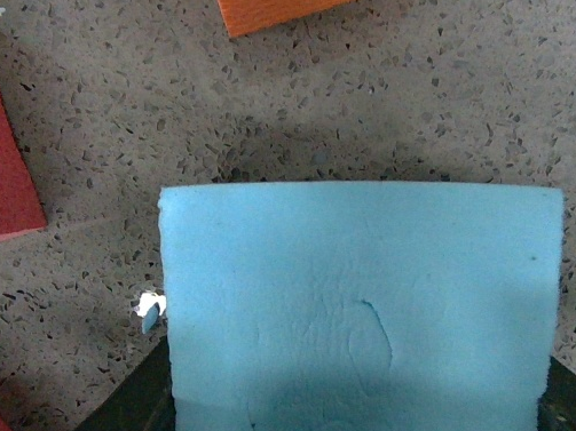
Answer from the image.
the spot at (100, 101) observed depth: 0.119 metres
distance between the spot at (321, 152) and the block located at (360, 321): 0.064 metres
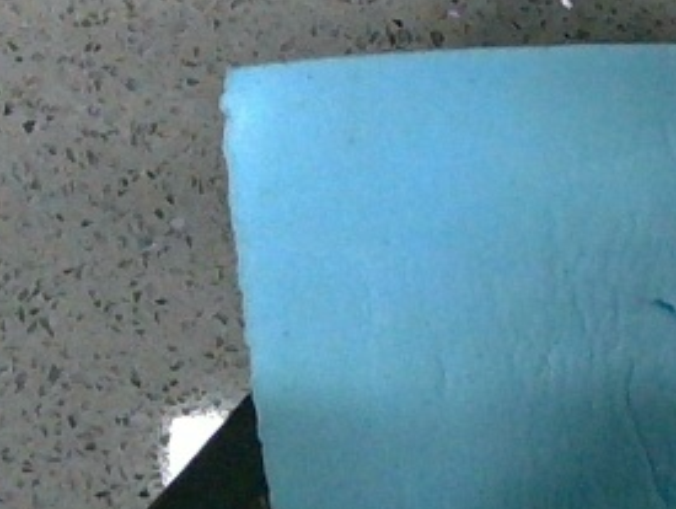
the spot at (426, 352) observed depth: 0.070 metres
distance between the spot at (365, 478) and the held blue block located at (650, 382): 0.021 metres
